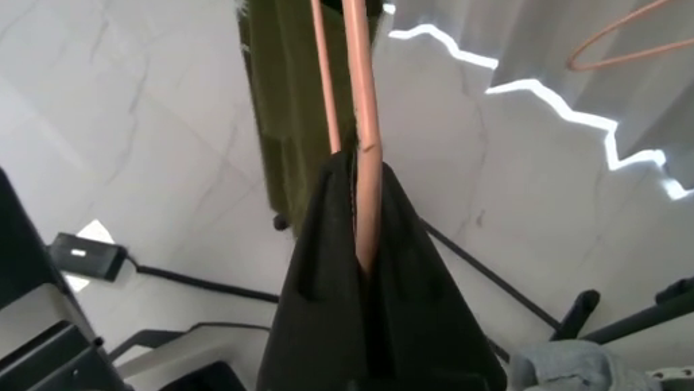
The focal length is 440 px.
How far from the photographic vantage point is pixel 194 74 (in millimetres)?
1538

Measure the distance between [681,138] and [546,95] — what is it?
0.368m

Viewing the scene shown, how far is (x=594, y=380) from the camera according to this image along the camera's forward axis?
0.601m

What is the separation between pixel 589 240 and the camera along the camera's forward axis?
117.9cm

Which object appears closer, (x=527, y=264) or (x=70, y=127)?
(x=527, y=264)

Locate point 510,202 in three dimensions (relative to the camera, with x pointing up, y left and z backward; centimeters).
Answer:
(-2.0, -44.8, -124.1)

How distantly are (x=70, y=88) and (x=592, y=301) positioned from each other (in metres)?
1.779

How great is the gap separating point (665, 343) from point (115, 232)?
4.684ft

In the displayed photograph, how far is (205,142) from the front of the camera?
139.0cm

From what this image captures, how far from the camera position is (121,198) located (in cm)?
127.6

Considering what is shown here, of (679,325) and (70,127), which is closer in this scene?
(679,325)

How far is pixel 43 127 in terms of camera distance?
1413 mm

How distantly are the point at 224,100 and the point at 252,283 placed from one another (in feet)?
2.214

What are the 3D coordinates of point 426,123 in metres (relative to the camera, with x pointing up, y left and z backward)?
(0.227, -0.247, -1.384)

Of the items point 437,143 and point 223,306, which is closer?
point 223,306

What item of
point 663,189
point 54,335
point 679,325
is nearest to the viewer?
point 54,335

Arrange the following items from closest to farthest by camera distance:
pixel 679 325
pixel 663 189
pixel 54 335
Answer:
pixel 54 335 < pixel 679 325 < pixel 663 189

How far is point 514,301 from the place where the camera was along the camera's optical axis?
1105 mm

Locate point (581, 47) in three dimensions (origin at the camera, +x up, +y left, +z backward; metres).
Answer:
(0.400, -0.632, -1.201)

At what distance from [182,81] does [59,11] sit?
0.780m

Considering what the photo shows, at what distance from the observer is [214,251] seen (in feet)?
3.924

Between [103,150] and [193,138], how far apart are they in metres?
0.301

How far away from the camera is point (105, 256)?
1.121 metres
